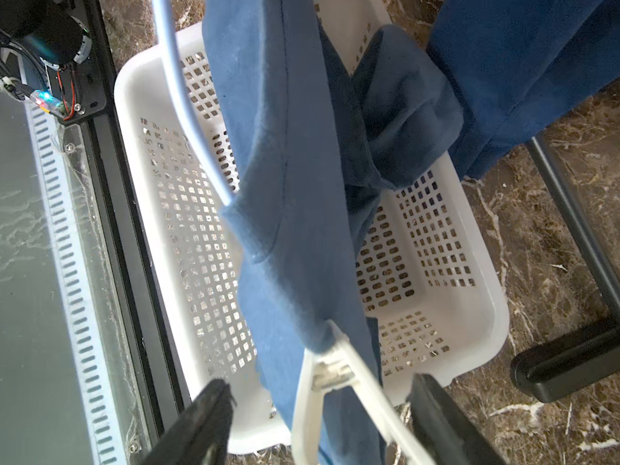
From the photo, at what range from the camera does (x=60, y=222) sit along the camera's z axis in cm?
39.9

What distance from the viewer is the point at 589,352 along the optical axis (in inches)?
11.62

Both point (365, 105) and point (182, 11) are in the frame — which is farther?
point (182, 11)

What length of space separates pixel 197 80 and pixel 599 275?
45.7 centimetres

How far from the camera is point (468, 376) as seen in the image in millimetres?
335

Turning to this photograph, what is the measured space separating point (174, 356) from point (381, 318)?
24.9cm

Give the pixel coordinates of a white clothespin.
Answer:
(329, 371)

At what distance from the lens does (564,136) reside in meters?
0.342

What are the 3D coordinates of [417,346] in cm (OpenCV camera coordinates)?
(9.5, 9.3, 26.9)

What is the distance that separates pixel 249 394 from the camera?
0.951 feet

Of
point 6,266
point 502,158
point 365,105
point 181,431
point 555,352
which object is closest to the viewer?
point 181,431

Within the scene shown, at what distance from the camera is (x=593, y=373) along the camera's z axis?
11.21 inches

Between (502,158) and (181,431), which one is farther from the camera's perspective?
(502,158)

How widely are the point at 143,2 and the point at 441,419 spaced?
54.9cm

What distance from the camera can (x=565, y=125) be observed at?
1.125 feet

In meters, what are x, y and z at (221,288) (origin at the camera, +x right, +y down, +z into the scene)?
(-0.092, 0.054, 0.323)

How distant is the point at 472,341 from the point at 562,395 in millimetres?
135

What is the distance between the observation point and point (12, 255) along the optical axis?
0.402 m
